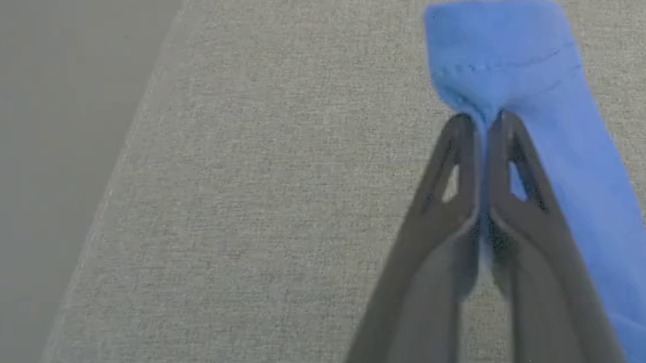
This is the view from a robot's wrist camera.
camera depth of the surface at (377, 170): 28.7 centimeters
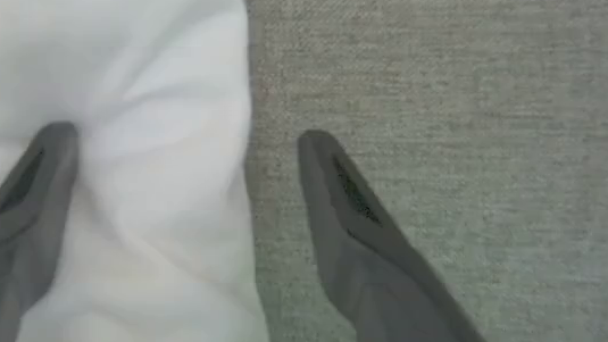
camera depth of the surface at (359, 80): 12.5 centimeters
